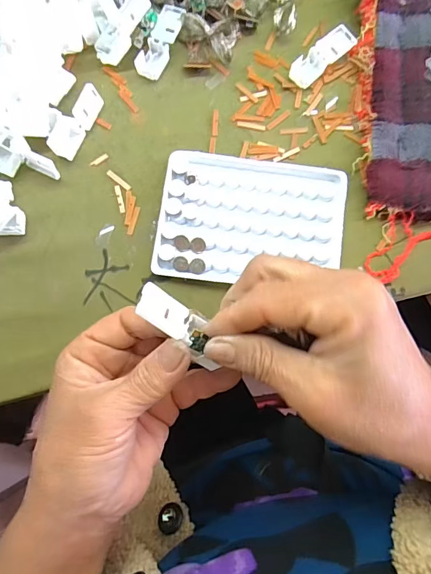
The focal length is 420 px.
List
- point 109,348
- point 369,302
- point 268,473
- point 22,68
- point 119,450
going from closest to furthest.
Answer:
point 369,302
point 119,450
point 109,348
point 22,68
point 268,473

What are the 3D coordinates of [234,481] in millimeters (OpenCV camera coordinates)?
(16, 171, 369)

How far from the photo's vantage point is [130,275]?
0.299 metres

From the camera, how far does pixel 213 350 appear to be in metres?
0.201

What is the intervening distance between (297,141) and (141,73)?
131 mm

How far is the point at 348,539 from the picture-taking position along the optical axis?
237mm

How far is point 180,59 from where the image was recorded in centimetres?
33.0

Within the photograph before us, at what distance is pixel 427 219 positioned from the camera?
0.309 m

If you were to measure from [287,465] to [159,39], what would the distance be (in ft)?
1.199

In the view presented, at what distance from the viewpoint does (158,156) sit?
31.5 centimetres

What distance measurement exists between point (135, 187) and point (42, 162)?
67mm

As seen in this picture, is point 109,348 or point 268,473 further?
point 268,473

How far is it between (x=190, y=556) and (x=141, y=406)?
0.146 m

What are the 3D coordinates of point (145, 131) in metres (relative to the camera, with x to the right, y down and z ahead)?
(-0.053, -0.118, 0.319)

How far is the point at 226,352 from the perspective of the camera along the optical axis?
0.200 metres

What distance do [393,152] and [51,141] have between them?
0.244 m

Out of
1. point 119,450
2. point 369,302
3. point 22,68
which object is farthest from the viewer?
point 22,68

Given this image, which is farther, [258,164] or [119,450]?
[258,164]

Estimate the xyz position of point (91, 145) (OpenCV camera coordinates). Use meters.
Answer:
(-0.092, -0.106, 0.313)

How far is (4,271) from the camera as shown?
297 millimetres

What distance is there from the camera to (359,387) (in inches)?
6.78

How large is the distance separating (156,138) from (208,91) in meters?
0.056

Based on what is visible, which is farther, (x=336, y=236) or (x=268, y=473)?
(x=268, y=473)
